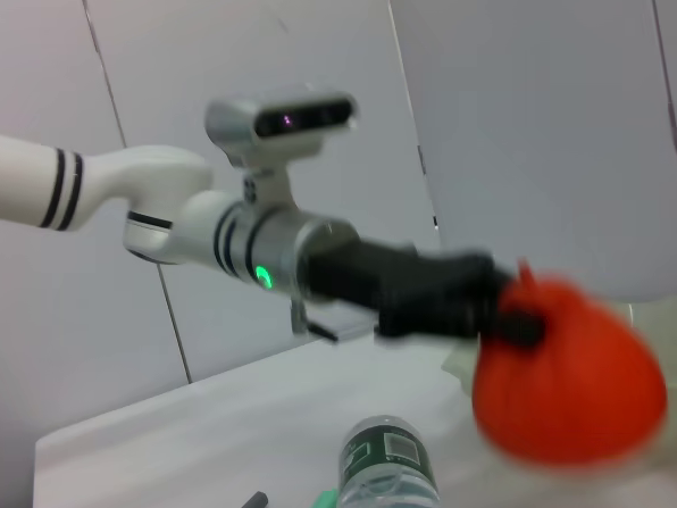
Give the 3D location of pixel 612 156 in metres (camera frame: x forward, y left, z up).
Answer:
(0.710, -0.281, 0.100)

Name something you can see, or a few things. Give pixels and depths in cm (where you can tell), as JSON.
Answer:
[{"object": "orange", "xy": [569, 374]}, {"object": "bottle", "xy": [389, 471], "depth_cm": 37.9}]

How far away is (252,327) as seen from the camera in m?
0.913

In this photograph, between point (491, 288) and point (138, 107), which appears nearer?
point (491, 288)

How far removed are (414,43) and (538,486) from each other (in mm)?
662

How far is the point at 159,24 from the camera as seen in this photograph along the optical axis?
32.99 inches

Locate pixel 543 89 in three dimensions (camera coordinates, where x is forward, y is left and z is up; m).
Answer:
(0.764, -0.226, 0.182)

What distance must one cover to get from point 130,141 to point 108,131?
2.7 cm

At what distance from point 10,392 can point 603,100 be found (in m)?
0.726

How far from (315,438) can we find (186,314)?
1.102ft

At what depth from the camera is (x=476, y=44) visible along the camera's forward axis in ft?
2.743

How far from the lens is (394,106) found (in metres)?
0.971

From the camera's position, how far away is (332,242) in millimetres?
434

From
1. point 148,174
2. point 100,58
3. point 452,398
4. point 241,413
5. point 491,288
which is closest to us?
point 491,288

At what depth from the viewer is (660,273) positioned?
2.293 ft

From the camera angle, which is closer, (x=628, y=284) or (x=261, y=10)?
(x=628, y=284)

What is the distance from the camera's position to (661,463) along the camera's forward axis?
433mm

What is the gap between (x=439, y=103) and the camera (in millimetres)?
929
